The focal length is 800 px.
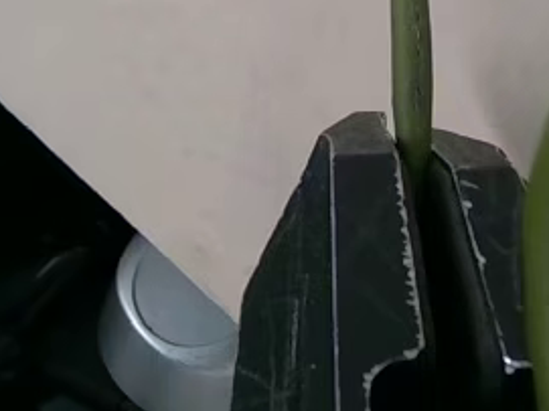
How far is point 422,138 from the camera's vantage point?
0.08 meters

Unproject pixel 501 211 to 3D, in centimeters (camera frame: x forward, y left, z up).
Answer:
(6.8, -1.9, -0.1)

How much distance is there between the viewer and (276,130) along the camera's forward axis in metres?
0.16

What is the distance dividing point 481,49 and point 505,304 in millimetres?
79

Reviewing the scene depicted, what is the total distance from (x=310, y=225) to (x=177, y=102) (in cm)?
10.8

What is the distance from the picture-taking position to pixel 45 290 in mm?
348

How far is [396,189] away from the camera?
0.236 feet

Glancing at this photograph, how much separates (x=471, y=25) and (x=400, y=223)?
7.4 cm

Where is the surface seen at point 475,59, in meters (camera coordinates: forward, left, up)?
(0.133, -0.034, 0.025)

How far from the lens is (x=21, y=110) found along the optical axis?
20.1 centimetres

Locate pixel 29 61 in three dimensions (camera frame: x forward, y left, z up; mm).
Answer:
(195, 59, 35)

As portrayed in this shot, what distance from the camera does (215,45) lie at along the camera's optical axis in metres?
0.16

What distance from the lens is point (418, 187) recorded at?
7.9cm

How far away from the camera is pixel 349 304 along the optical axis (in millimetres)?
63

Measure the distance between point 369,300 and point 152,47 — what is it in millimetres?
123

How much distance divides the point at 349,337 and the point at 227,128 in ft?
0.36

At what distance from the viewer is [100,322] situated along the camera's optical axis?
34.6 centimetres
